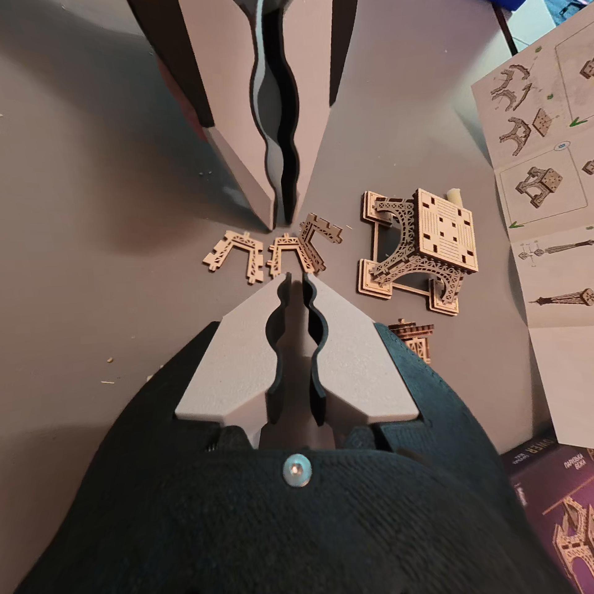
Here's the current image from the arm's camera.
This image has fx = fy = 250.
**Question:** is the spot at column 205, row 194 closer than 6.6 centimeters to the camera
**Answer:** no

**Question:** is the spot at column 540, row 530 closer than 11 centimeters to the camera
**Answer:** no

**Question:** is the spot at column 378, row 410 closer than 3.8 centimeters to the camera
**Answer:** no

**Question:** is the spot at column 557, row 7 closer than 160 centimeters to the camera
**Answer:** no

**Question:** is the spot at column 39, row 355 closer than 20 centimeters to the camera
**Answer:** yes

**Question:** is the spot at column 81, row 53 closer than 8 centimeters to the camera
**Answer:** no

